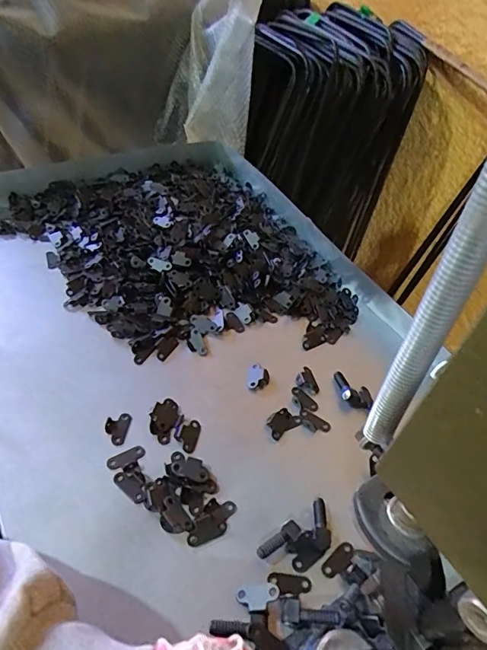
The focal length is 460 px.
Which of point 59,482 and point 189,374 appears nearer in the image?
point 59,482

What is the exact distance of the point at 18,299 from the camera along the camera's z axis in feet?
1.56

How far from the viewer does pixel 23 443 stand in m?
0.36

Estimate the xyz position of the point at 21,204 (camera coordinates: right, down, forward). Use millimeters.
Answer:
(-272, -148, 566)

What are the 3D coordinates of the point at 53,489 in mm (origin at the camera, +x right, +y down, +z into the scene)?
(-139, 121, 338)

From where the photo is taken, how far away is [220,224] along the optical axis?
1.808 ft

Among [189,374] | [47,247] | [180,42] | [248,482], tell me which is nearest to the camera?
[248,482]

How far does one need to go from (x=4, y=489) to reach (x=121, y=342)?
0.16 metres

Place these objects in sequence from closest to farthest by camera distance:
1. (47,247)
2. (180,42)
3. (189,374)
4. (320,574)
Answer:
(320,574)
(189,374)
(47,247)
(180,42)

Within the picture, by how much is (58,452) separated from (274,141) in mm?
911

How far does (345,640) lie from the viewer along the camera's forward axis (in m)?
0.28

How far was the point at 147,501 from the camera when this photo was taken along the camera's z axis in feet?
1.10

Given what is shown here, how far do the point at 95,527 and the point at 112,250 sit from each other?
11.83 inches

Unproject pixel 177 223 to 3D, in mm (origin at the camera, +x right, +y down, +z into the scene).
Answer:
(-78, -120, 546)

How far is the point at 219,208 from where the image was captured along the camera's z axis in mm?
574

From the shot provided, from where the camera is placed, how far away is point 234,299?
0.49m

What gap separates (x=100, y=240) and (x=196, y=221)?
114 mm

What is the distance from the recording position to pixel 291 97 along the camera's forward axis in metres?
1.00

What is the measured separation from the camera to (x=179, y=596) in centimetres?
29.6

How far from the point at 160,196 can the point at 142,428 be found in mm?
316

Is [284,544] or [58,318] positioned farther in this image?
[58,318]

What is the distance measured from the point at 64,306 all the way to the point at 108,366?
0.301 ft

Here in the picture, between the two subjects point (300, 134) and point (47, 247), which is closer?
point (47, 247)
